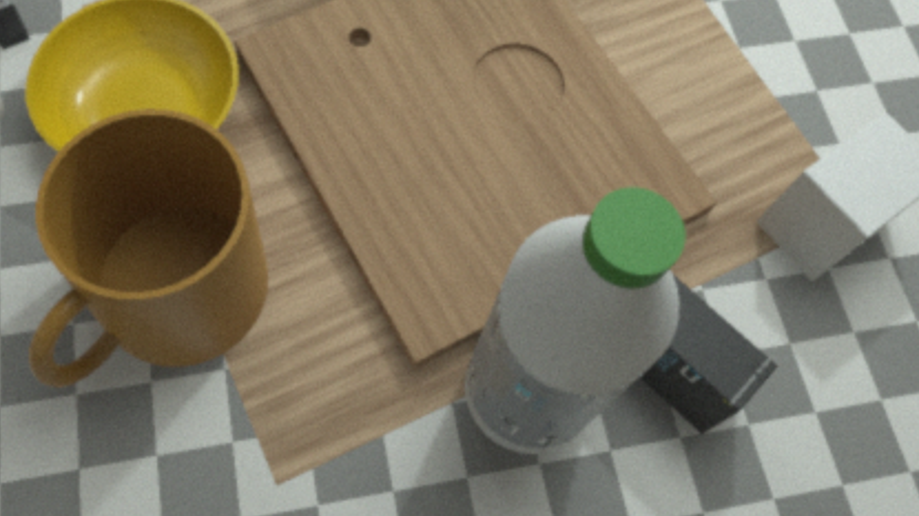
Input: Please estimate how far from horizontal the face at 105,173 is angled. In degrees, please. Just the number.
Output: 90
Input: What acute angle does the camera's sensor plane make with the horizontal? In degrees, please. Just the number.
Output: 22
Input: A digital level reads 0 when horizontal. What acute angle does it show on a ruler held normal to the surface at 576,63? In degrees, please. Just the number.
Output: 90
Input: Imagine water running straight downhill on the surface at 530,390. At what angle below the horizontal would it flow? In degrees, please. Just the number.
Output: 90
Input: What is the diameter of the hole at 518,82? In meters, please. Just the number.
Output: 0.05
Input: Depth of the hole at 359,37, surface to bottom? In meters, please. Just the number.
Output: 0.01
